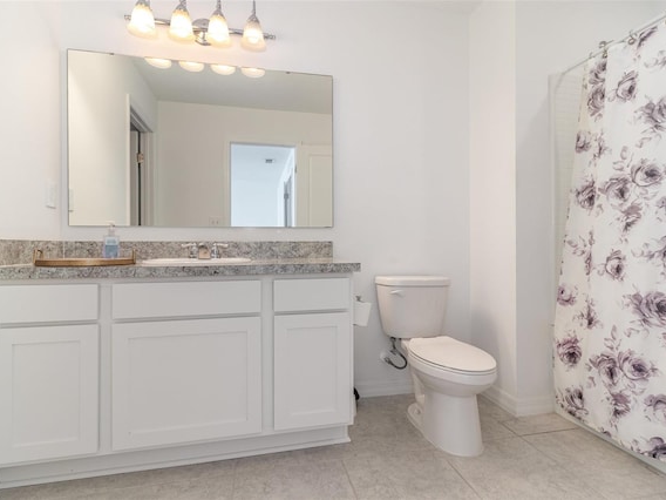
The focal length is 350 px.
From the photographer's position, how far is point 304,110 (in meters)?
1.96

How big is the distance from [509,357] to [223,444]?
4.84 feet

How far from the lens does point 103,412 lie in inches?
49.4

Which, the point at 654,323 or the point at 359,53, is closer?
the point at 654,323

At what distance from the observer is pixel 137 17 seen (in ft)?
5.49

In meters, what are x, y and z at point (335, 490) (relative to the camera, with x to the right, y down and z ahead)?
(0.01, 0.87, 1.26)

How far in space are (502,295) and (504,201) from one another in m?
0.51

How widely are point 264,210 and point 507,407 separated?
1.68 meters

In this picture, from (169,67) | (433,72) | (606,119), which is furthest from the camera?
(433,72)

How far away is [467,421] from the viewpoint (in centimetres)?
150

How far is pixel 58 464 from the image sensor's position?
4.28 ft

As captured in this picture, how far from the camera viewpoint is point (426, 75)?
84.0 inches

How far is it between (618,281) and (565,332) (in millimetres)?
381

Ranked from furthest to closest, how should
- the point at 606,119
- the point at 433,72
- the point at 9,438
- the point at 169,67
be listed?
1. the point at 433,72
2. the point at 169,67
3. the point at 606,119
4. the point at 9,438

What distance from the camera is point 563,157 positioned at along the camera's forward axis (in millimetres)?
1857

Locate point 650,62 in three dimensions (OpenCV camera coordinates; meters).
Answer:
(1.22, -0.72, 1.34)

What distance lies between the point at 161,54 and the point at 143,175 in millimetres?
642

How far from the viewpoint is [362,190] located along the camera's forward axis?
2.06m

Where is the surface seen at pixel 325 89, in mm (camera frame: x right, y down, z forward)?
(-43, -912, 1980)

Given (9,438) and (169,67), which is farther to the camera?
(169,67)

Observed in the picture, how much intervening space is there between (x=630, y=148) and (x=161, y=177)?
2.14 metres

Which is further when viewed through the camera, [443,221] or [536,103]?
[443,221]

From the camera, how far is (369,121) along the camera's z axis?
206 centimetres
